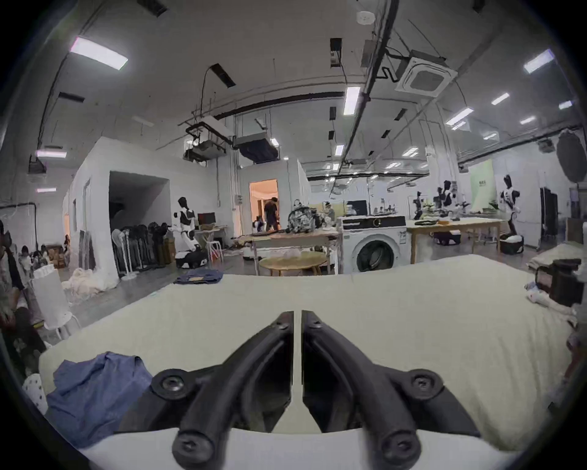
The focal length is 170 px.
### The spot at (420, 332) is how far from the camera?
(A) 0.4m
(B) 0.8m
(C) 0.5m
(D) 1.3m
(A)

### With the spot at (274, 304) as zero, what's the depth of the spot at (185, 219)?
(A) 20.3m
(B) 10.2m
(C) 2.6m
(D) 5.2m
(C)

### Quick one: the spot at (227, 130) or the spot at (380, 229), which is farther out from the camera?
(A) the spot at (227, 130)
(B) the spot at (380, 229)
(A)

### Find the real distance, not the image one, between the spot at (420, 332) and the spot at (274, 304).
(A) 1.9m
(B) 0.5m
(C) 1.0m
(D) 0.3m
(B)

### Please tell me the depth of the spot at (205, 259) as seen from the camera.
(A) 3.5m
(B) 5.5m
(A)

